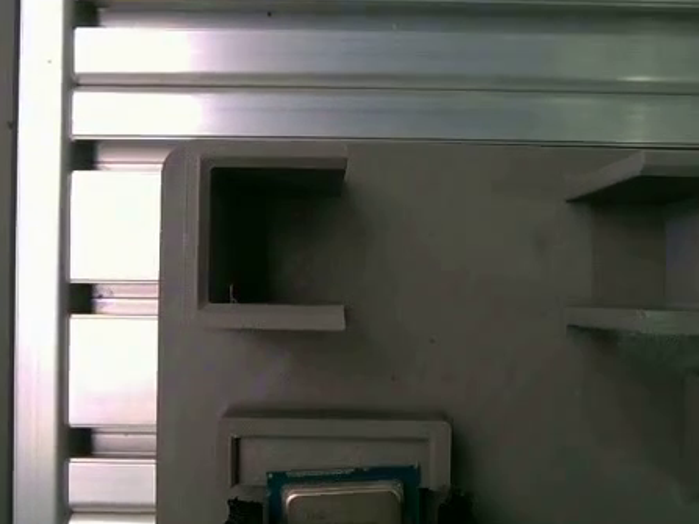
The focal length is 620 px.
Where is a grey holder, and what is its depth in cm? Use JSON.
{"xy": [693, 230], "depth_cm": 15.1}
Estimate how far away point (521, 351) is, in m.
0.16
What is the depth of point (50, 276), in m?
0.17
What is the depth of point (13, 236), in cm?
17.2
